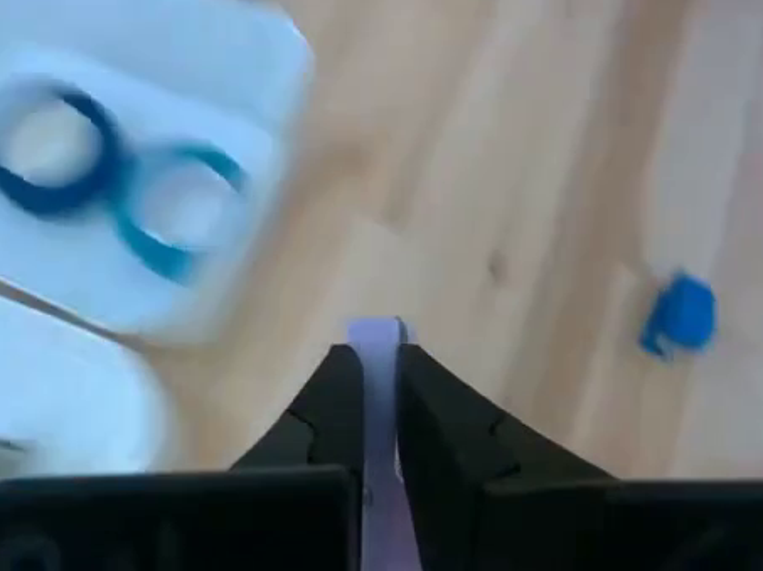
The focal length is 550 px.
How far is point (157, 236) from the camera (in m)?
0.236
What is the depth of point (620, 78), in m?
0.306
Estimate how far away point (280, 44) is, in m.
0.221
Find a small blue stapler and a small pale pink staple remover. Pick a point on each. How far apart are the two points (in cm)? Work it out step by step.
Small blue stapler: at (679, 315), depth ≈ 24.2 cm
Small pale pink staple remover: at (374, 366), depth ≈ 9.6 cm
Difference in the image plane ≈ 14.6 cm
Depth difference = 24.2 − 9.6 = 14.6 cm
Straight-line distance = √(difference in the image plane² + depth difference²) = √(14.6² + 14.6²) = 20.6 cm
